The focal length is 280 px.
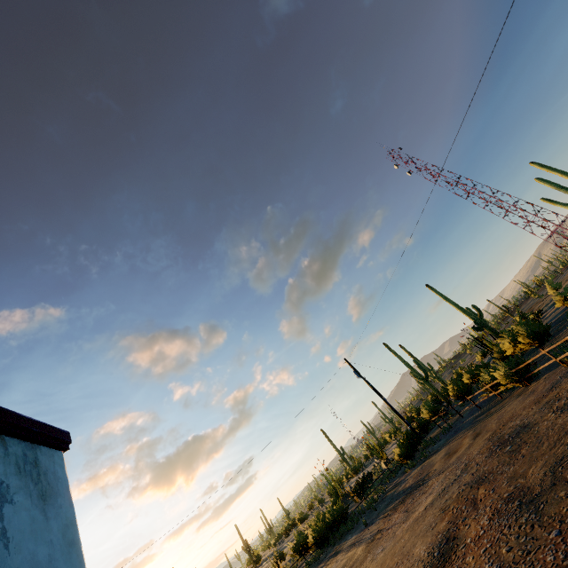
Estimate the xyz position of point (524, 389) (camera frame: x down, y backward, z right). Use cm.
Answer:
(496, -1338, 1135)

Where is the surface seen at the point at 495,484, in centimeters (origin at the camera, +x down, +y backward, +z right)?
(494, -701, 523)

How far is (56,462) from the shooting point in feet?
11.8

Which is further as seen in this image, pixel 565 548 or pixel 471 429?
pixel 471 429

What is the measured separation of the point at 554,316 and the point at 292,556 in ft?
97.0

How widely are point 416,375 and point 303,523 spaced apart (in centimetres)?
5727

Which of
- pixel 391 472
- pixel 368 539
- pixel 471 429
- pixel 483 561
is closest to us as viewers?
pixel 483 561

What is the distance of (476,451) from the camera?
1069 centimetres

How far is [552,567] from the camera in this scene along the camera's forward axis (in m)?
3.70

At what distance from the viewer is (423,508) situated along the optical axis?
9641 mm

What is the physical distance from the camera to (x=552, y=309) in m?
33.1

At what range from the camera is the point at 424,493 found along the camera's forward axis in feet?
38.3

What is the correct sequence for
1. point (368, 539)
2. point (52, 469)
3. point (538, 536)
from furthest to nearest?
1. point (368, 539)
2. point (538, 536)
3. point (52, 469)

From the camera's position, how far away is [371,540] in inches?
478

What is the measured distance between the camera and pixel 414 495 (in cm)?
1276

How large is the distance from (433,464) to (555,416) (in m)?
9.35

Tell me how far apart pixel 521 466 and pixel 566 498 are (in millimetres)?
2596

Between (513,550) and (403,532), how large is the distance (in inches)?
252

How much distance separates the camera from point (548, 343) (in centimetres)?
1766

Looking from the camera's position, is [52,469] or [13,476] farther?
[52,469]

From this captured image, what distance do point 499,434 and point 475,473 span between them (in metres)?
2.56

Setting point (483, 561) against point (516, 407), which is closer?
point (483, 561)

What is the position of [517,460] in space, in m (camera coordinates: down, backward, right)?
(4.45, -7.17, 5.90)
